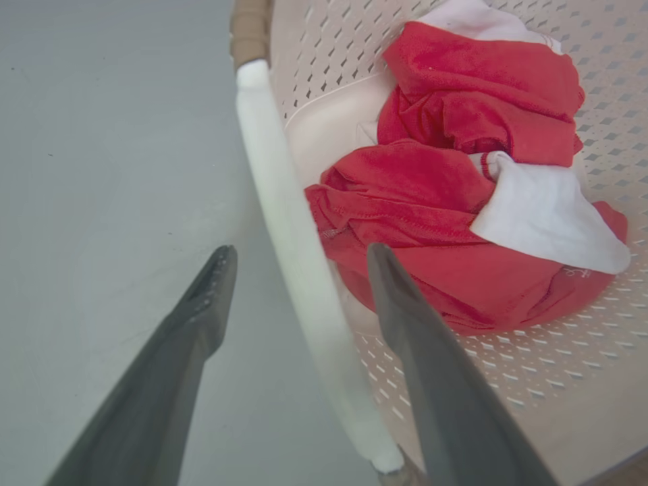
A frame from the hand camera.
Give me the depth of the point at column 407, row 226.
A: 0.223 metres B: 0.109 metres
A
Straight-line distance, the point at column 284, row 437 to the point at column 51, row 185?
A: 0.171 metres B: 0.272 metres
B
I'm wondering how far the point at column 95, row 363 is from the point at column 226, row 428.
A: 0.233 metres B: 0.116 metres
B
